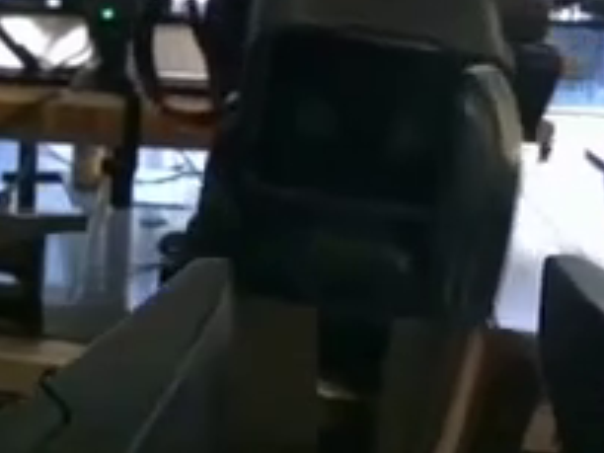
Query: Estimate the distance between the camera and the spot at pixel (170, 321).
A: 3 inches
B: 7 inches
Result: A: 3 inches
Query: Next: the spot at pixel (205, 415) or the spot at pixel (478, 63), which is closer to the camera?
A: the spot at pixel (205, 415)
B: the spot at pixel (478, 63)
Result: A: the spot at pixel (205, 415)
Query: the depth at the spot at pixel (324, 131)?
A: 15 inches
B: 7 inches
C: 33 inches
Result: B: 7 inches
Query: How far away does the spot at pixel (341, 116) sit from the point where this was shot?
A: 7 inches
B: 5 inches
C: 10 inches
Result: A: 7 inches
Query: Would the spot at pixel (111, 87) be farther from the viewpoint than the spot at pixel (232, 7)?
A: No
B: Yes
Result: B: Yes
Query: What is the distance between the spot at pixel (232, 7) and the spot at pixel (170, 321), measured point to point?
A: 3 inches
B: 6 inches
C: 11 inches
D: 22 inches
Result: B: 6 inches
